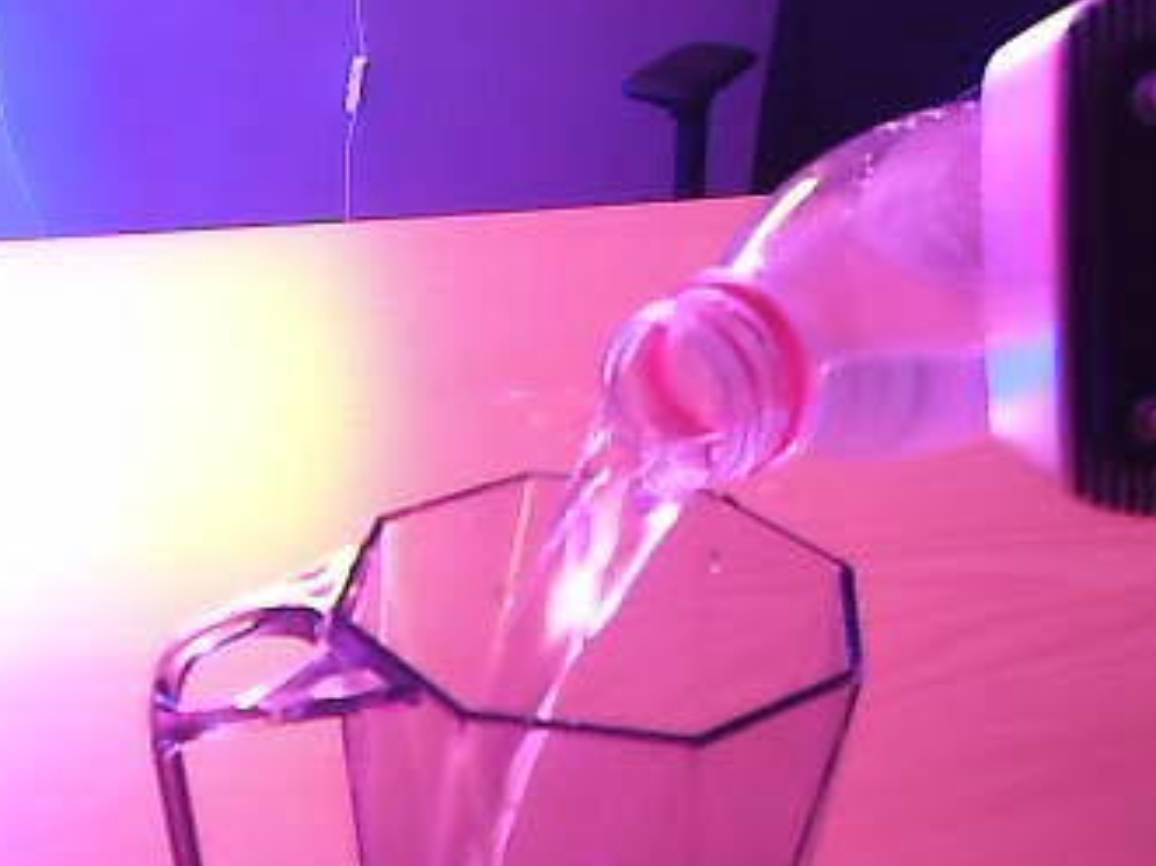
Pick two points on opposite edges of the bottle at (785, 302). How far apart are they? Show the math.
Real size ≈ 5.9 cm
Endpoints: (617, 332), (979, 269)
Size in pixels = √((979 − 617)² + (332 − 269)²) = 367 px
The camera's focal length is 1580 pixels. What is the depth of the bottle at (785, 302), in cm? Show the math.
Distance = focal length × real size / size in pixels = 1580 × 5.9 / 367 = 25.4 cm
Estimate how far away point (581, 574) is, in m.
0.28
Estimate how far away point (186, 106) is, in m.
1.74
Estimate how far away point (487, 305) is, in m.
0.64
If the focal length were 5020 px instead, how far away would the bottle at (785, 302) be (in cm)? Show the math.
Distance = focal length × real size / size in pixels = 5020 × 5.9 / 367 = 80.7 cm
